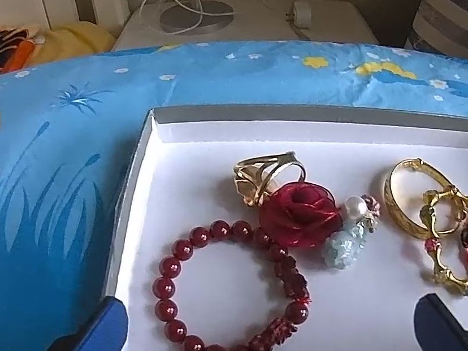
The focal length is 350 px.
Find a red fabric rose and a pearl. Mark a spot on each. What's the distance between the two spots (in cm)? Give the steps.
Red fabric rose: pixel (299, 214), depth ≈ 18.2 cm
Pearl: pixel (355, 209), depth ≈ 18.1 cm
Gap in the image plane ≈ 3.0 cm
Depth gap = 18.2 - 18.1 = 0.1 cm
Distance = √(gap in the image plane² + depth gap²) = √(3.0² + 0.1²) = 3.0 cm
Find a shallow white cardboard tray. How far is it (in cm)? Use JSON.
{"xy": [355, 344], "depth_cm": 16.6}
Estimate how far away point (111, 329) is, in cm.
9.1
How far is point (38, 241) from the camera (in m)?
0.188
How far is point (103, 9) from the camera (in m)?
0.619
